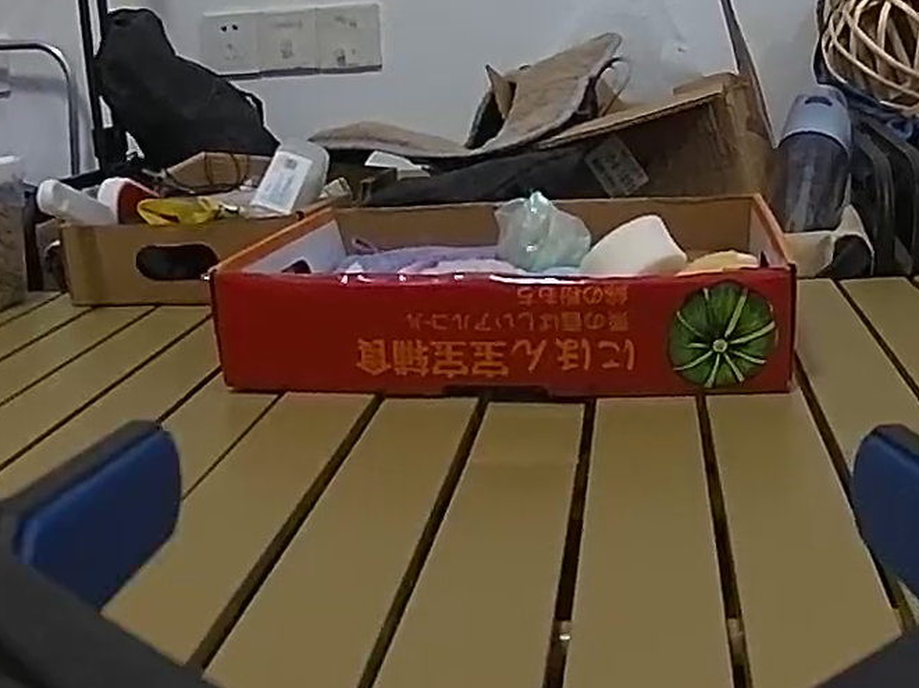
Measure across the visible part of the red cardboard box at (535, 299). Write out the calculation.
True span ≈ 32.2 cm
Opposite edges: (213, 307), (793, 293)
Span in pixels = √((793 - 213)² + (307 - 293)²) = 580 px
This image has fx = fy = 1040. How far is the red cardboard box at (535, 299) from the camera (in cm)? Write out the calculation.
Distance from the camera = focal length · true span / span in pixels = 1040 · 32.2 / 580 = 57.7 cm
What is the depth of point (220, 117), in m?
1.180
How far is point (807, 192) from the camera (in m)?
0.903
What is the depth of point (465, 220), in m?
0.777
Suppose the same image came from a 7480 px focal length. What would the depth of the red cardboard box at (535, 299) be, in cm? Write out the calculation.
Distance from the camera = focal length · true span / span in pixels = 7480 · 32.2 / 580 = 415.3 cm
